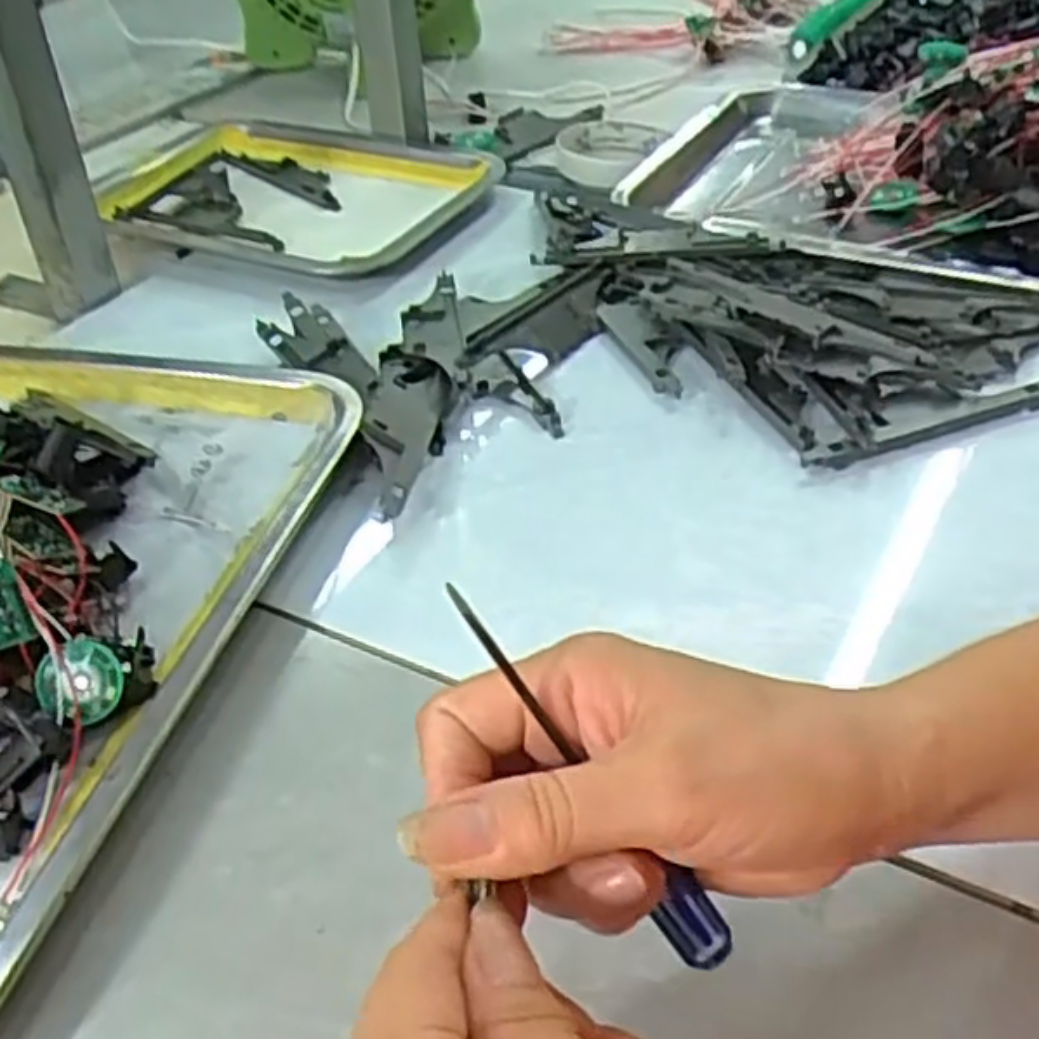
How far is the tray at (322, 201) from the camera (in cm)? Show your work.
Endpoints: (98, 204), (499, 164)
Actual size ≈ 27.1 cm
Size in pixels = √((499 − 98)² + (204 − 164)²) = 403 px
Focal length ≈ 1100 px
Depth = focal length × actual size / size in pixels = 1100 × 27.1 / 403 = 74.0 cm
